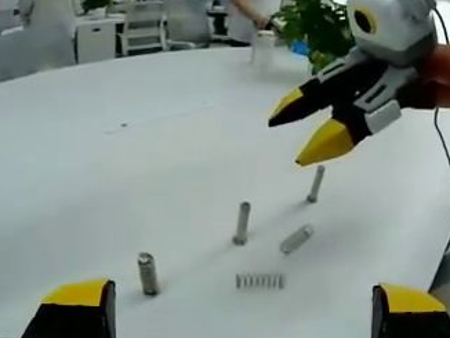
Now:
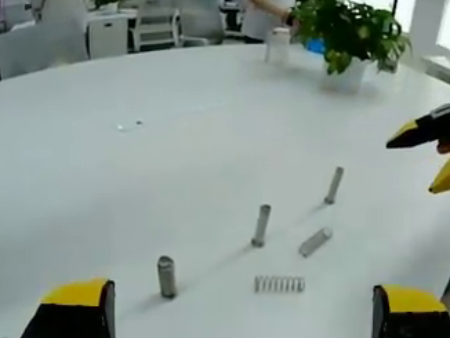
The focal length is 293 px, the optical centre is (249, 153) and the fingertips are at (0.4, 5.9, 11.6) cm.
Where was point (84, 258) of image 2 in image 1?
[70, 257]
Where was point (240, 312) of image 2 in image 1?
[225, 310]
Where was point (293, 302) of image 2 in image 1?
[276, 299]
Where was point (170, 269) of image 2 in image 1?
[151, 266]
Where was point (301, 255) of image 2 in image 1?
[283, 253]
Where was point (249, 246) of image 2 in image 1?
[230, 243]
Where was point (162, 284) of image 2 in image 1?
[143, 281]
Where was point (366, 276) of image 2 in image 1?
[351, 273]
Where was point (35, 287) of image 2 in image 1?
[25, 287]
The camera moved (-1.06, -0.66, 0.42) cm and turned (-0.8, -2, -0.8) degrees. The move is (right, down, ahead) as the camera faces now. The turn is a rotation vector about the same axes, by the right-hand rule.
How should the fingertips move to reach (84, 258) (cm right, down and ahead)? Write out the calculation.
In image 1: (70, 257)
Lens distortion: too large to triangulate
Depth by eye ~ 27.3 cm
Right of the camera ~ -18.3 cm
Down from the camera ~ 11.6 cm
From the fingertips = (right, down, depth) - fingertips = (-18.3, 11.6, 27.3) - (0.4, 5.9, 11.6) = (-18.7, 5.7, 15.7) cm
Between the fingers? no
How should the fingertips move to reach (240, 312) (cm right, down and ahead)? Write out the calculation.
In image 1: (225, 310)
Lens distortion: too large to triangulate
Depth by eye ~ 25.3 cm
Right of the camera ~ -0.8 cm
Down from the camera ~ 15.3 cm
From the fingertips = (right, down, depth) - fingertips = (-0.8, 15.3, 25.3) - (0.4, 5.9, 11.6) = (-1.2, 9.4, 13.7) cm
Between the fingers? no
